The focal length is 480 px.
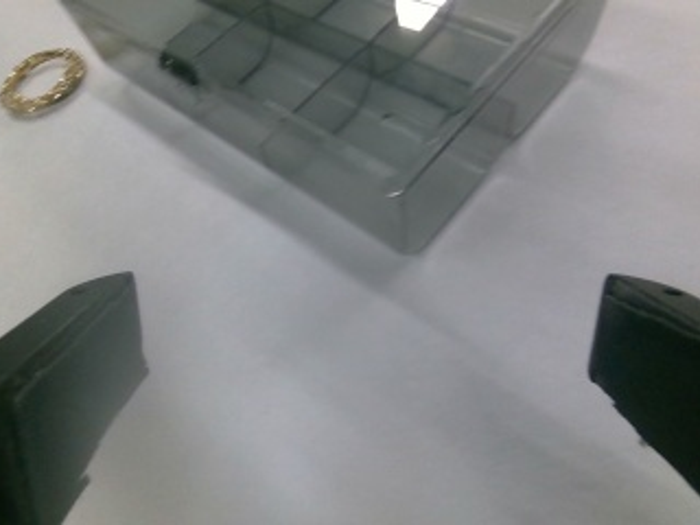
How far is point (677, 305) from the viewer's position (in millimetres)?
78

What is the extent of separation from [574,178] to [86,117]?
0.219 m

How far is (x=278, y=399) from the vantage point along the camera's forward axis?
148 mm

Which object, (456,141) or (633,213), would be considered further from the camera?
(633,213)

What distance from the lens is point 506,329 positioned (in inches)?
5.87

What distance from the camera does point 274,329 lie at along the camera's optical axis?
16.0 centimetres

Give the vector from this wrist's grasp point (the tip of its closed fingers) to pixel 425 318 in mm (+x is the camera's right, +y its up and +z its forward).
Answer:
(22, -12, 42)

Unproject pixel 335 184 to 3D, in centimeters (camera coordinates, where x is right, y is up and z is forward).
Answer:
(-0.5, 2.5, 15.1)

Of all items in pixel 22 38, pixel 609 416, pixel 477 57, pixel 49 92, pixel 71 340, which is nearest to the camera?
pixel 71 340

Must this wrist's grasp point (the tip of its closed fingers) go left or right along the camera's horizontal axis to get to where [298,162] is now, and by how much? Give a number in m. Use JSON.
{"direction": "left", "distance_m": 0.019}

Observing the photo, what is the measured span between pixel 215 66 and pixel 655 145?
189 mm

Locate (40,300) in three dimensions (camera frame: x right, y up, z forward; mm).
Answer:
(-121, -15, 179)

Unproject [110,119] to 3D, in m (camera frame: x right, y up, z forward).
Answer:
(-0.116, 0.069, 0.223)

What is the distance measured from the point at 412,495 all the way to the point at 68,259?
157 mm

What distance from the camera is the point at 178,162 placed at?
20.2 centimetres

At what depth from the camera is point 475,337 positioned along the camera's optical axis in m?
0.149

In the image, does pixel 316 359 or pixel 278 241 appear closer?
pixel 316 359

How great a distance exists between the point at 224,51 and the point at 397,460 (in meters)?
0.201

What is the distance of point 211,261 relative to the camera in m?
0.176

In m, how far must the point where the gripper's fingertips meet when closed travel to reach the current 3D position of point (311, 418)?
0.054

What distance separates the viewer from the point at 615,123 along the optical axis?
0.180 metres

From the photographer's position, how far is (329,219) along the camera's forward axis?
0.177 meters

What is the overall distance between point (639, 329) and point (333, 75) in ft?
0.548

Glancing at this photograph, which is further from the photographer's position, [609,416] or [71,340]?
[609,416]

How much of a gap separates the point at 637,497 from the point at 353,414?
7.6cm

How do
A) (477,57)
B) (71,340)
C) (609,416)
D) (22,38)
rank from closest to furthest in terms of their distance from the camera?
(71,340), (609,416), (477,57), (22,38)

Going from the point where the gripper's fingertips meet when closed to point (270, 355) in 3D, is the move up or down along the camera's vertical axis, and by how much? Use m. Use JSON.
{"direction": "down", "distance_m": 0.024}
